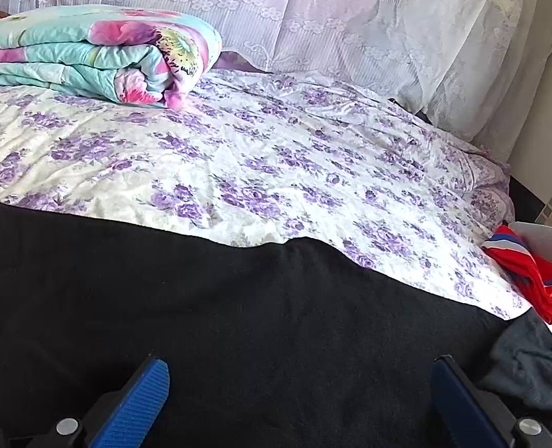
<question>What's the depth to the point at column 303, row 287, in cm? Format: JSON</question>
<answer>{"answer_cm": 19.2}</answer>
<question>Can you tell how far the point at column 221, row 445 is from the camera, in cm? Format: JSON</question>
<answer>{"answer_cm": 9.5}</answer>
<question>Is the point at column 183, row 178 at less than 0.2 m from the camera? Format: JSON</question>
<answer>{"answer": false}</answer>
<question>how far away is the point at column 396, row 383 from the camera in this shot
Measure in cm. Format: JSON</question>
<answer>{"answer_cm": 15.9}</answer>
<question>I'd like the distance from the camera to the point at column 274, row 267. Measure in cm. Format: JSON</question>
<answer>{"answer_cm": 19.4}</answer>
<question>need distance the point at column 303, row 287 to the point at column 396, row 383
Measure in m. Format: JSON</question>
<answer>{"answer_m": 0.082}</answer>
